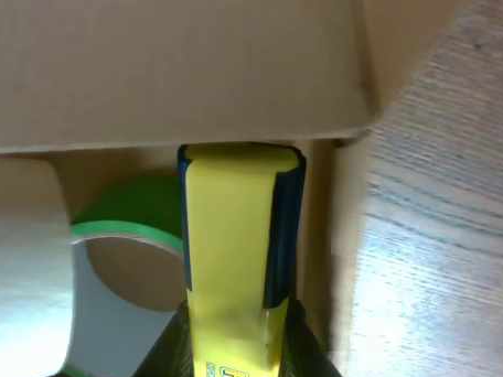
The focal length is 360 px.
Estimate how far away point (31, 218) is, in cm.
11.5
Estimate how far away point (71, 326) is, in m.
0.121
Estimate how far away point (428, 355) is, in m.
0.211
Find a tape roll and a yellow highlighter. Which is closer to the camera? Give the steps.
Tape roll: at (15, 233), depth ≈ 11.1 cm
Yellow highlighter: at (241, 176), depth ≈ 6.7 cm
Depths: 6.7 < 11.1
Closer: yellow highlighter
